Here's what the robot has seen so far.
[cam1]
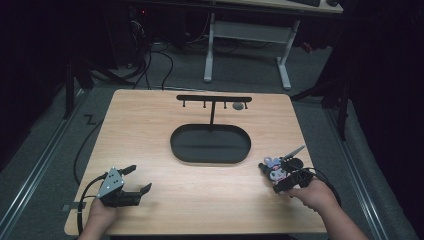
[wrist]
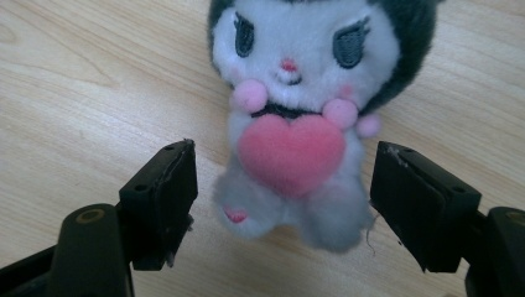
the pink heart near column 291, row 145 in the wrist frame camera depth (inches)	3.0
